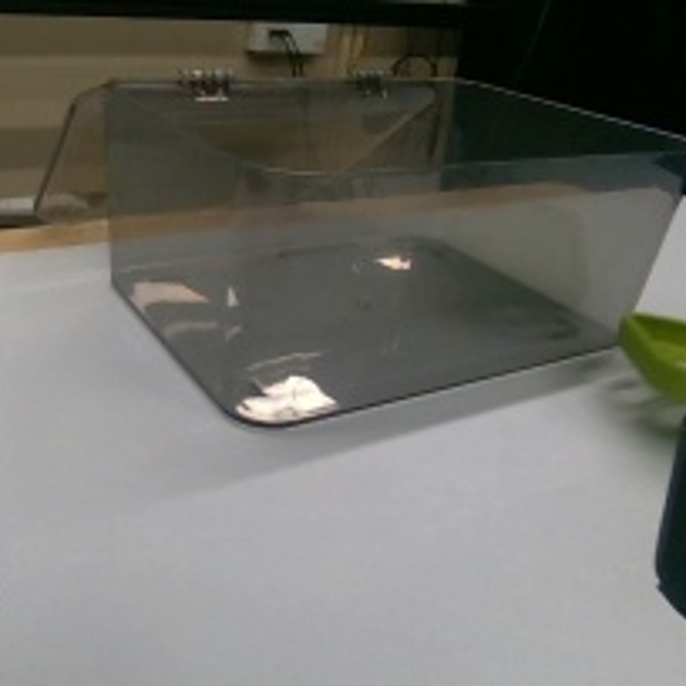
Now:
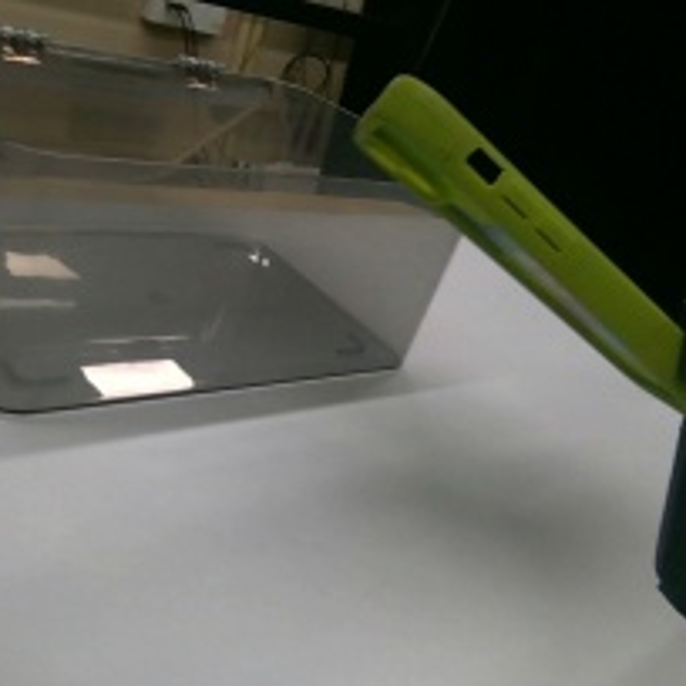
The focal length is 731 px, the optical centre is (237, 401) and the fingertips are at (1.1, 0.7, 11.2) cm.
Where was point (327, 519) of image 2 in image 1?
[566, 515]
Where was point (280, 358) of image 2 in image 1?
[497, 349]
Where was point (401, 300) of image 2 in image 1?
[609, 278]
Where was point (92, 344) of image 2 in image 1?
[325, 354]
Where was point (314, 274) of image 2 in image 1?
[505, 265]
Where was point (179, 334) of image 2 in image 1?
[396, 337]
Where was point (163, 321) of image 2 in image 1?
[376, 326]
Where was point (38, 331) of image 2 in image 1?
[278, 347]
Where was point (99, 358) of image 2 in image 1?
[336, 366]
